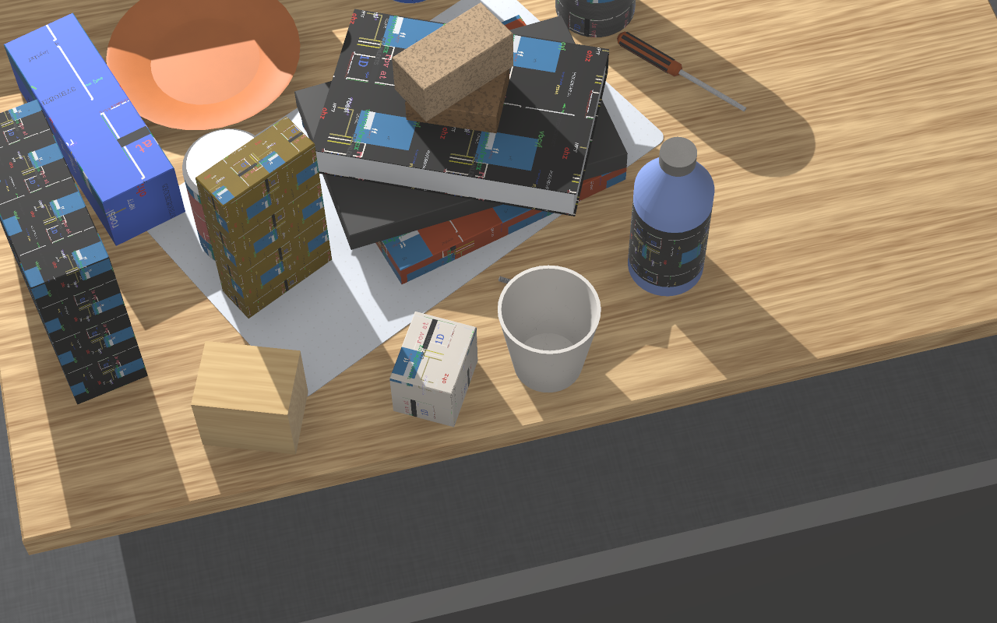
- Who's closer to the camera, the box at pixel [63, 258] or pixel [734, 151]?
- The box at pixel [63, 258].
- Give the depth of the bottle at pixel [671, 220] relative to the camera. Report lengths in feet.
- Approximately 5.4 feet.
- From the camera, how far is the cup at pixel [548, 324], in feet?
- Approximately 5.6 feet.
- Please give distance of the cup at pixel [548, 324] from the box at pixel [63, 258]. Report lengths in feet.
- Approximately 1.4 feet.
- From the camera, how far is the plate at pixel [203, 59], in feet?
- Approximately 6.1 feet.
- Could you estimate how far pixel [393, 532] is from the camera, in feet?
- Approximately 7.8 feet.
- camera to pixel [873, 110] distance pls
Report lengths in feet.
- Approximately 6.0 feet.
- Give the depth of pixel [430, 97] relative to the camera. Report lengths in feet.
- Approximately 5.5 feet.
